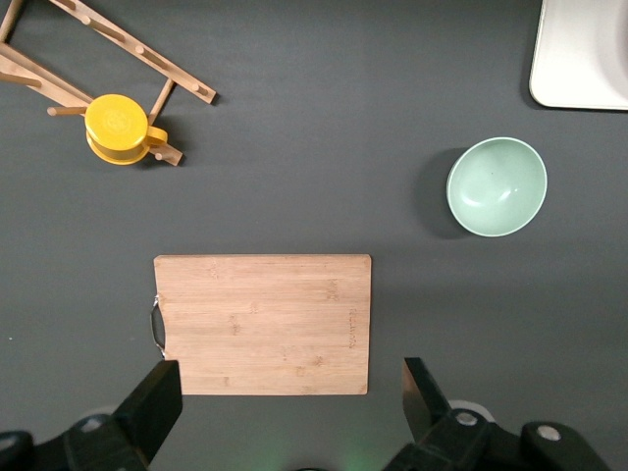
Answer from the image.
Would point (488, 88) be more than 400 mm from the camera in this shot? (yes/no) yes
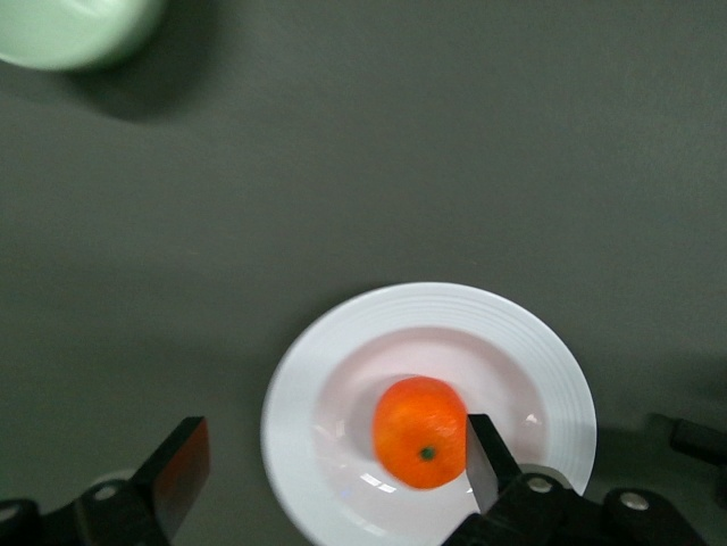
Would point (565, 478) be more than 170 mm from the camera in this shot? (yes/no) yes
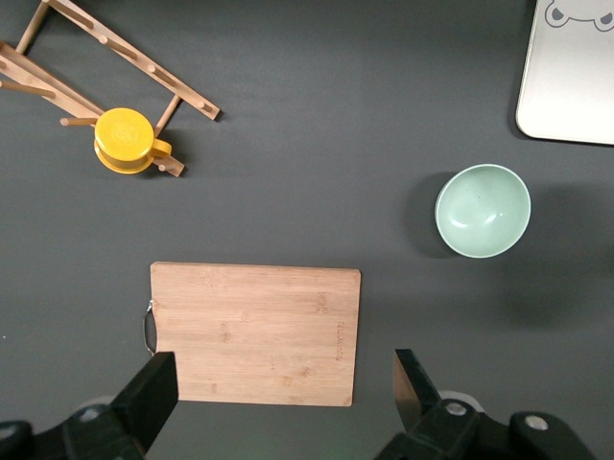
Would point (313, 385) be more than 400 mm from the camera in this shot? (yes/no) yes
